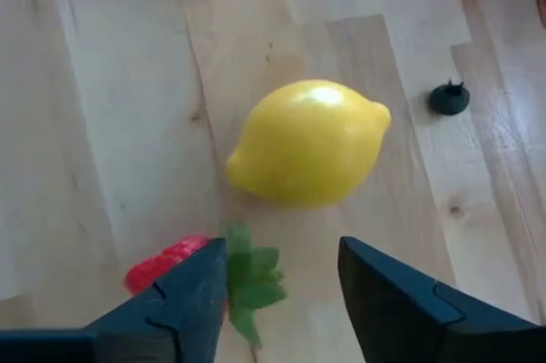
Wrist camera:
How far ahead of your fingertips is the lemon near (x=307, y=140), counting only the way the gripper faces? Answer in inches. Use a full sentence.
Moving straight along its axis, the tool tip reaches the level of the lemon near (x=307, y=140) after 0.6 in.
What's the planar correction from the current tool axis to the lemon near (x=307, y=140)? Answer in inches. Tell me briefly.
Go 0.2 in right and 1.3 in up.
